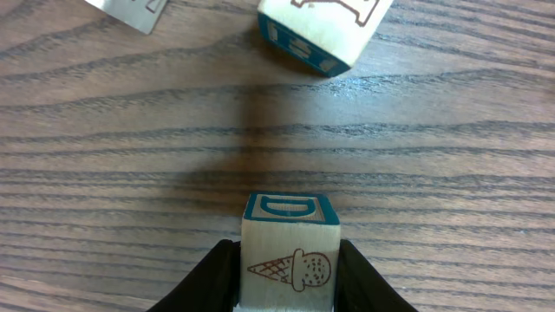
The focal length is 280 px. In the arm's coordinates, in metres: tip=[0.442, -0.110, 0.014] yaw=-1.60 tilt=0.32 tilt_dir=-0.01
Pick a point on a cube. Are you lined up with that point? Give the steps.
Cube: pixel (290, 228)
Where the gripper would land: (276, 256)
Error right in the image ≈ 0.004 m
Error up in the image ≈ 0.014 m
Image right, in the arm's axes = (cos(yaw), sin(yaw)) = (cos(-1.60), sin(-1.60)) = (-0.029, -1.000)
Image up, in the arm's axes = (-sin(yaw), cos(yaw)) = (1.000, -0.029)
Move = error right × image right + error up × image up = 0.004 × (-0.029, -1.000) + 0.014 × (1.000, -0.029) = (0.014, -0.004) m
Target = tip + move = (0.442, -0.110) + (0.014, -0.004) = (0.456, -0.114) m
Distance to move = √(0.014² + (-0.004)²) = 0.015 m
Lined up (within 0.02 m)? 0.015 < 0.02, so yes
